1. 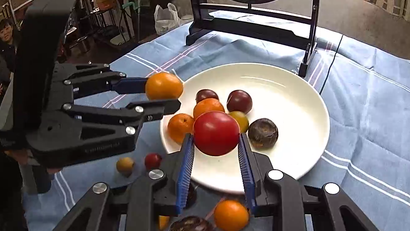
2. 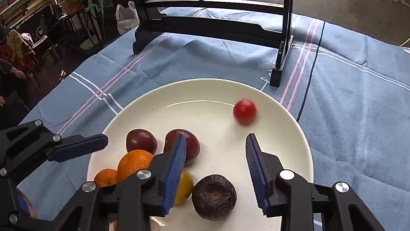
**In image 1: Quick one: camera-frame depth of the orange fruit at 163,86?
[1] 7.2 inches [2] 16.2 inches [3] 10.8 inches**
1

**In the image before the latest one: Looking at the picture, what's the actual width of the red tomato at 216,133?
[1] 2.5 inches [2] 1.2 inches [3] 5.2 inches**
2

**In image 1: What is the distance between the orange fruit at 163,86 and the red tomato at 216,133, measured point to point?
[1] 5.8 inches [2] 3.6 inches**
2

